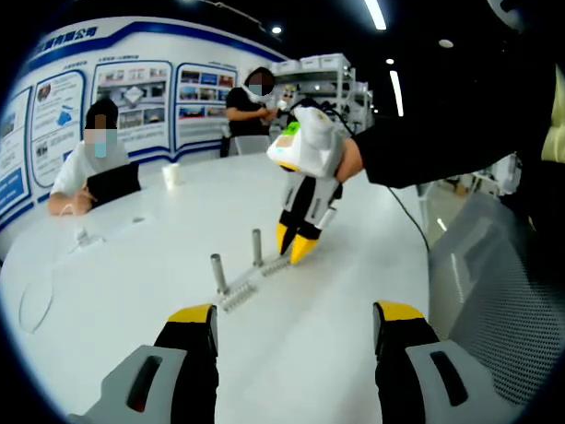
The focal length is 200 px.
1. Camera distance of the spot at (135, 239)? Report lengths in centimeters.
Approximately 32.3 cm.
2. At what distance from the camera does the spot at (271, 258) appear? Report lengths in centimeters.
The camera is 30.2 cm from the spot at (271, 258).
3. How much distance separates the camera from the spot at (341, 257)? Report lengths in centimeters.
30.5 cm, roughly.
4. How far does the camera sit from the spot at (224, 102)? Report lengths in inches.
Depth: 91.9 in.
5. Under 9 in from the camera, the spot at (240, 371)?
Yes
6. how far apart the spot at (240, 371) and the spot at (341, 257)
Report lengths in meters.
They're about 0.232 m apart.
